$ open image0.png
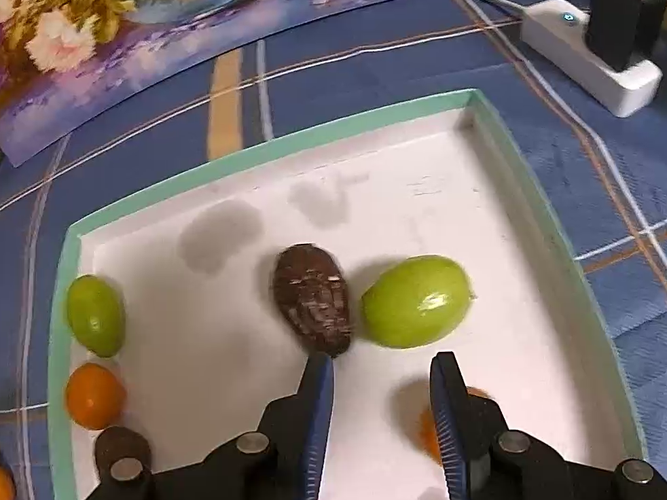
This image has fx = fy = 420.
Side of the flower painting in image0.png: left.
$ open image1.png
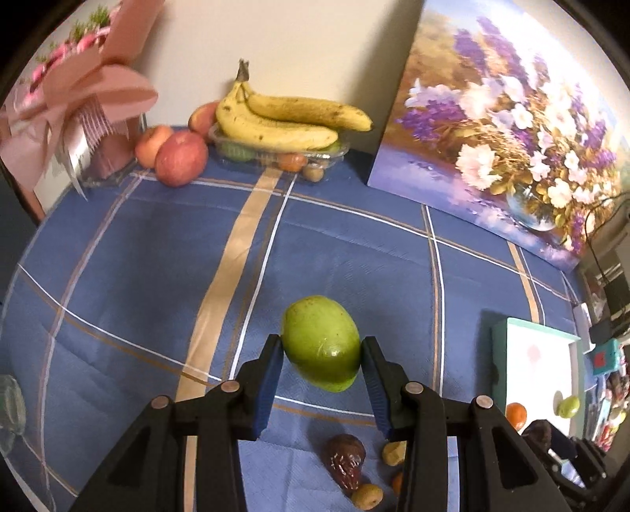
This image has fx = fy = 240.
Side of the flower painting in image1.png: right.
